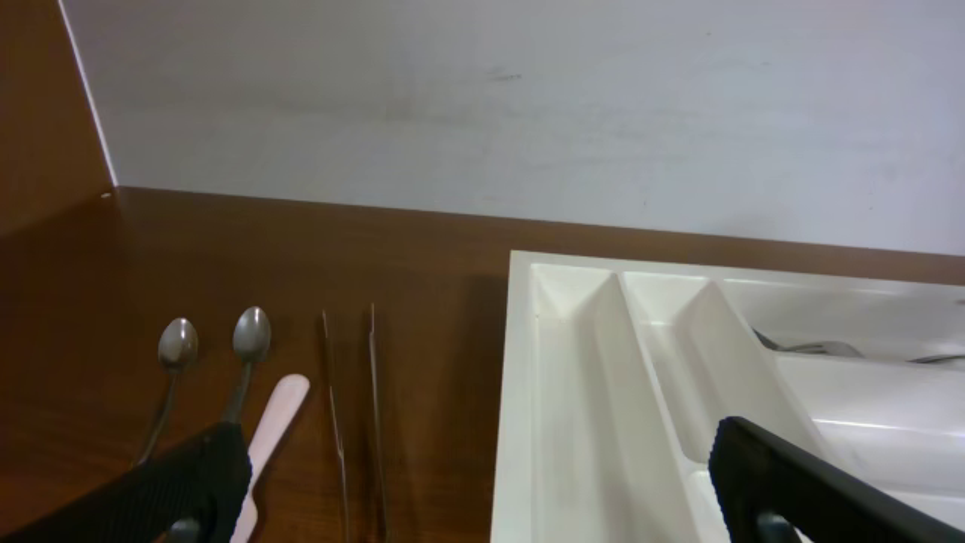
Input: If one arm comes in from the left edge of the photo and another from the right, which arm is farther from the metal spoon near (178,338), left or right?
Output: right
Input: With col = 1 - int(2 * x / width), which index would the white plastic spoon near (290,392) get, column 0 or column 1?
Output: column 1
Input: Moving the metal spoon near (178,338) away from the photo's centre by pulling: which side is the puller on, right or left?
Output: left
